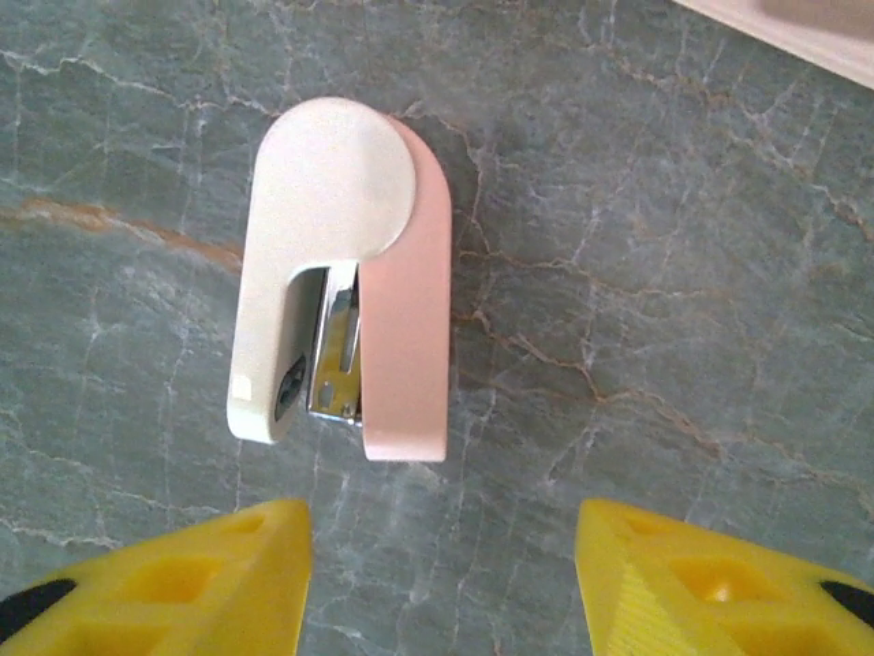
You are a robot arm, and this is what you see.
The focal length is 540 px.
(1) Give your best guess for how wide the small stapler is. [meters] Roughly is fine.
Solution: 0.03
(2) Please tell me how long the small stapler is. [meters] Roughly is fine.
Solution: 0.06
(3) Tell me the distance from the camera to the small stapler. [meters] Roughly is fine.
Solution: 0.10
